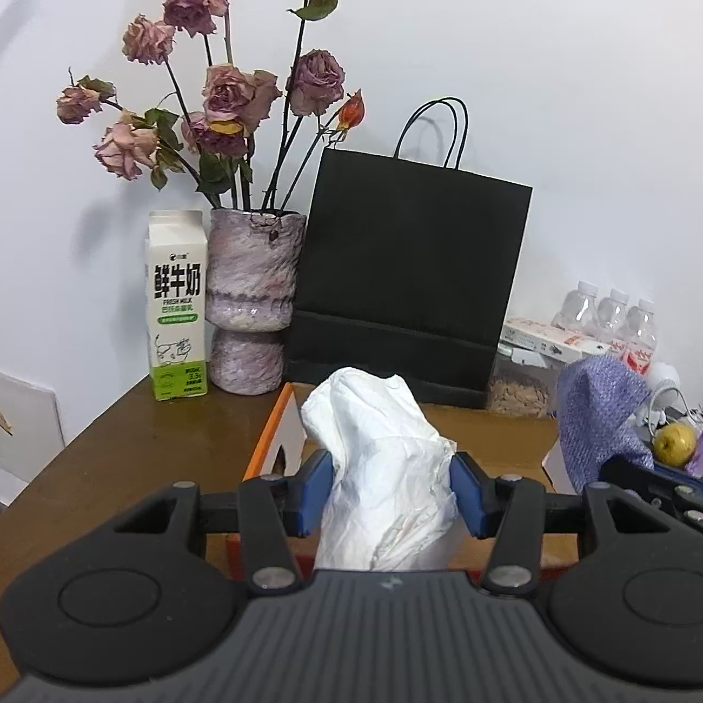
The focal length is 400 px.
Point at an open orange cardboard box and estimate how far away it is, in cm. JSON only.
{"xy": [270, 433], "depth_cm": 32.2}
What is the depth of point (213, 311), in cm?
46.1
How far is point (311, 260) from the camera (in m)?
0.461
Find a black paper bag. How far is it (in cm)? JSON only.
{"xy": [410, 270], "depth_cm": 46.5}
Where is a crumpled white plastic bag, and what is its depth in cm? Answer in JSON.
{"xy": [380, 459], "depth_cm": 13.7}
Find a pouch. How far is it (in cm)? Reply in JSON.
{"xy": [595, 417], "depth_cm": 15.3}
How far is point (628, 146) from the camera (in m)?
0.497
